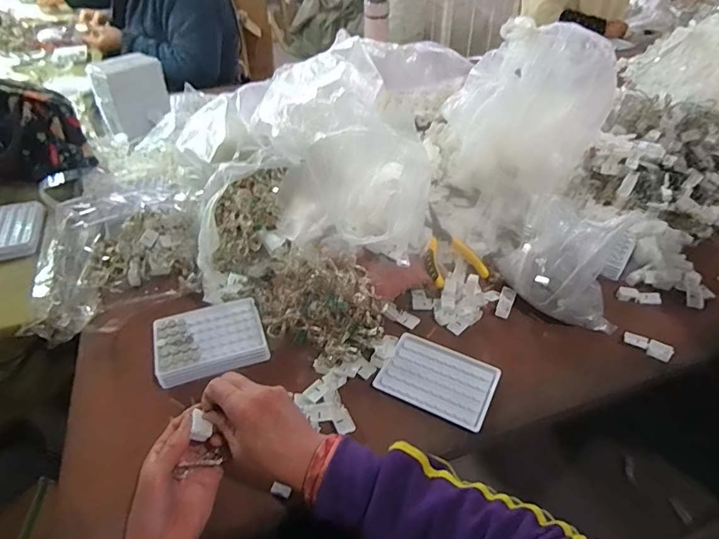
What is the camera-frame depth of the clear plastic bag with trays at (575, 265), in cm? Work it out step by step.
Opposite edges: (535, 198), (611, 332)
True size across the view: about 20.8 cm
Size in the image = sqrt((611 - 535)^2 + (332 - 198)^2) = 154 px
Focal length: about 460 px
Depth = focal length * true size / size in the image = 460 * 20.8 / 154 = 62.1 cm
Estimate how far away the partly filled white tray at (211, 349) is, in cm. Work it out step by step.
Opposite edges: (153, 356), (262, 326)
True size across the view: about 14.5 cm
Size in the image = sqrt((262 - 153)^2 + (356 - 326)^2) = 113 px
Depth = focal length * true size / size in the image = 460 * 14.5 / 113 = 59.0 cm
